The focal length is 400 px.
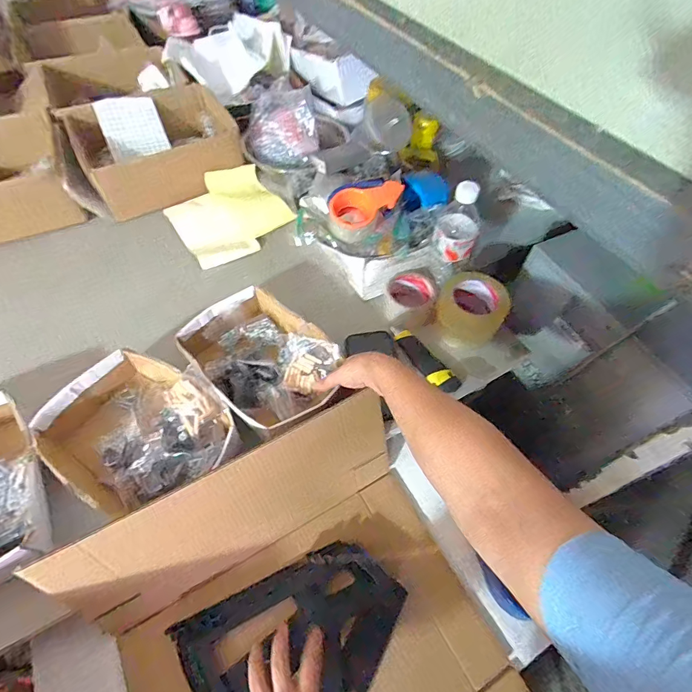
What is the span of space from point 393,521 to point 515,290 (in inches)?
21.07

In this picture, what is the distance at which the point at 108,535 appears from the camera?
0.490 meters

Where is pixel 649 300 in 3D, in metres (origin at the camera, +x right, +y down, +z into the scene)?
(0.427, -0.063, 0.565)

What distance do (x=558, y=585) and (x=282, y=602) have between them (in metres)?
0.421

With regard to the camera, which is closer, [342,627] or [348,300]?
[342,627]

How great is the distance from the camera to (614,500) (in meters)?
0.661

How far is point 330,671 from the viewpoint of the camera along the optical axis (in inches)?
19.93

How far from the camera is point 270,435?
1.825 ft

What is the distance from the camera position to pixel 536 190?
0.566 metres

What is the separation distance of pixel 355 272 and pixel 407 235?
4.88 inches

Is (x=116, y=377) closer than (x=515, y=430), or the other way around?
(x=116, y=377)

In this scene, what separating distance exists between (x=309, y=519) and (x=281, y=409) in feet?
0.568

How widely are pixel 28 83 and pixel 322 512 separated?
1.288 meters

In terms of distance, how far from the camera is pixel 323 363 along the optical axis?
0.632 metres

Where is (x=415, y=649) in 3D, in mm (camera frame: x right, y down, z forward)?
(92, 406, 536)

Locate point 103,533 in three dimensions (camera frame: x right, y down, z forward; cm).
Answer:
(-29.3, 22.7, 48.5)

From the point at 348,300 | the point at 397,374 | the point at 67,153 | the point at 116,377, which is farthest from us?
the point at 67,153

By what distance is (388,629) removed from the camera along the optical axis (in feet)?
1.794

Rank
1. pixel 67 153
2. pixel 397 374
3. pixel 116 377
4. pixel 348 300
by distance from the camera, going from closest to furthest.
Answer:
pixel 397 374
pixel 116 377
pixel 348 300
pixel 67 153

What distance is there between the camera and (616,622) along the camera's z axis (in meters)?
0.235

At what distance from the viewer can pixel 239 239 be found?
2.803ft

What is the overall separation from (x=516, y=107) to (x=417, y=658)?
0.730 metres

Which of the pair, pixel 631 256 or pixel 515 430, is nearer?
pixel 631 256
